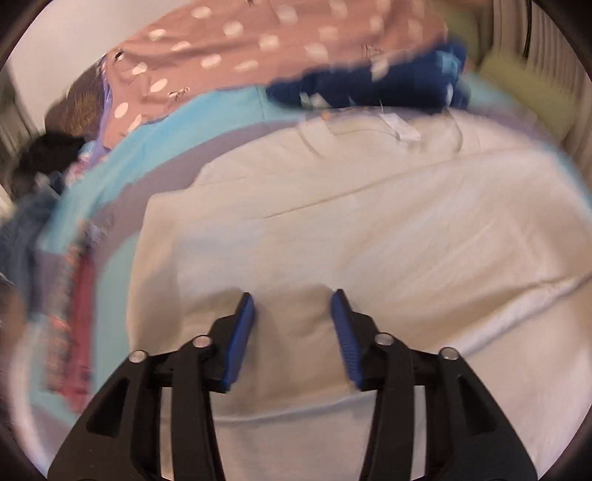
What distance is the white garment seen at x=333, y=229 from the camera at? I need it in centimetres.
14.4

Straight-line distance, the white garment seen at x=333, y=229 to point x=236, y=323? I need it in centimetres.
8.4

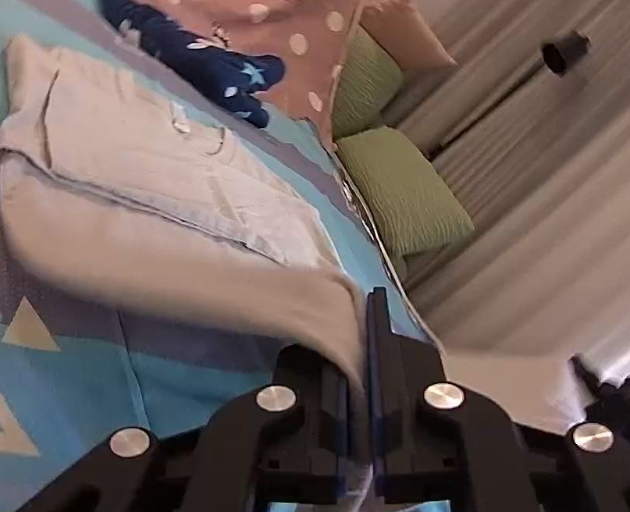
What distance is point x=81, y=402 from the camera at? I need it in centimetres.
24.0

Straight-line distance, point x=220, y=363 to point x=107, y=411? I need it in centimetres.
11.6

